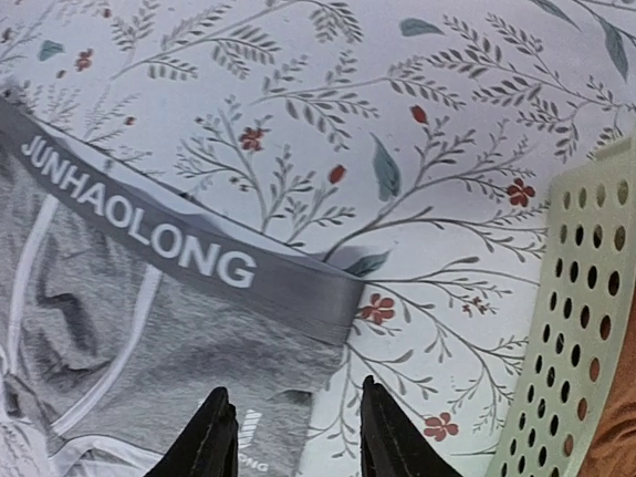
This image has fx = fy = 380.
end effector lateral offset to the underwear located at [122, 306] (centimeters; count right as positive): -10.3
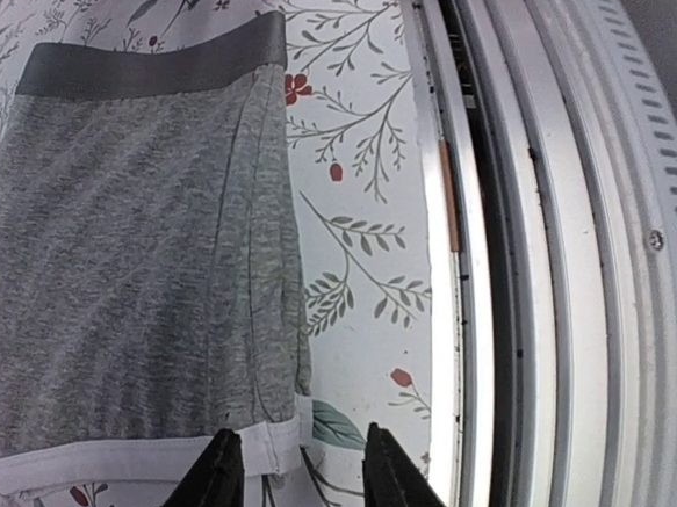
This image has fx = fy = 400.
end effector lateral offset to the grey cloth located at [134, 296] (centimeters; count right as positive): -7.1
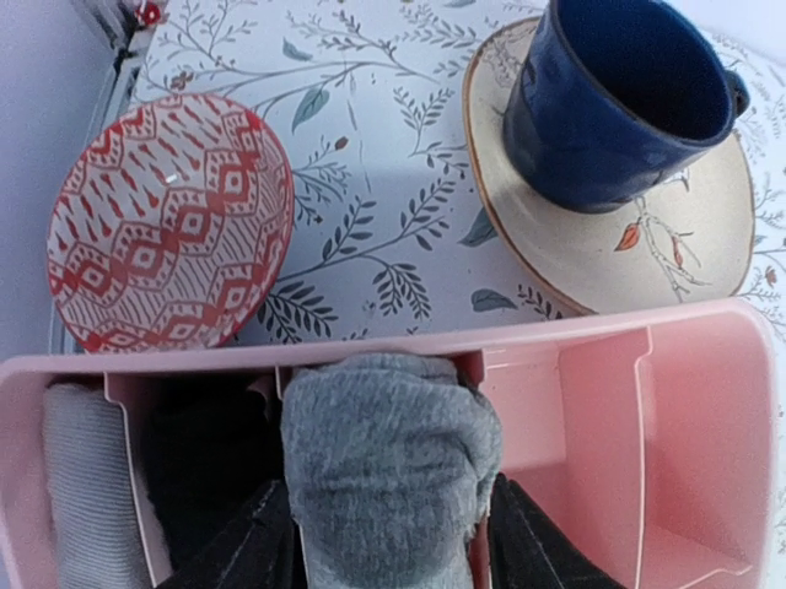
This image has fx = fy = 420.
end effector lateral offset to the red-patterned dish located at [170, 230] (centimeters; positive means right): -11.1
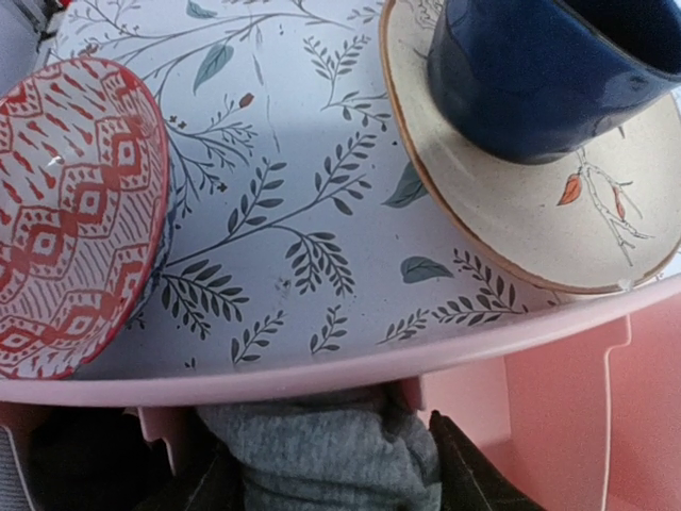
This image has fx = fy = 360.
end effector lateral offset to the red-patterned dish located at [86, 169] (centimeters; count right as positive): -11.5
